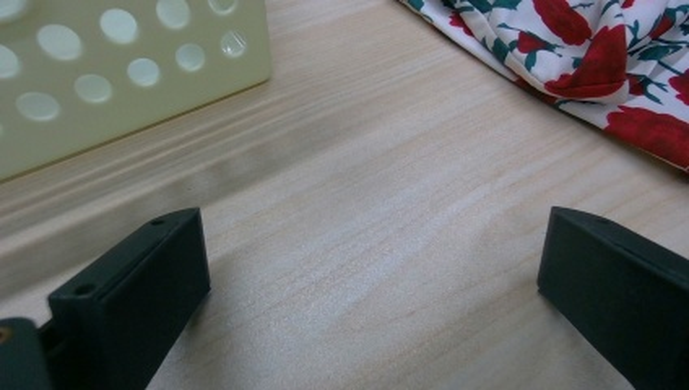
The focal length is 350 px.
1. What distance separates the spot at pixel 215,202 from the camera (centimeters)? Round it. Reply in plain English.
The distance between the lens and the spot at pixel 215,202 is 11 cm.
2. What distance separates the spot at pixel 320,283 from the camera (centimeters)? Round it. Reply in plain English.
The distance between the lens and the spot at pixel 320,283 is 10 cm.
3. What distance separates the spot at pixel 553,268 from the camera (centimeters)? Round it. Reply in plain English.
The distance between the lens and the spot at pixel 553,268 is 8 cm.
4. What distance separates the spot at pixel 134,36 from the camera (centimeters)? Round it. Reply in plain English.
The distance between the lens and the spot at pixel 134,36 is 10 cm.
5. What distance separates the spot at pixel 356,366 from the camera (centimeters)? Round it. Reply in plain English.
The distance between the lens and the spot at pixel 356,366 is 9 cm.
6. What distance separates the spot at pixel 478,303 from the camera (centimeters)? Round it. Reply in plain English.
The distance between the lens and the spot at pixel 478,303 is 9 cm.
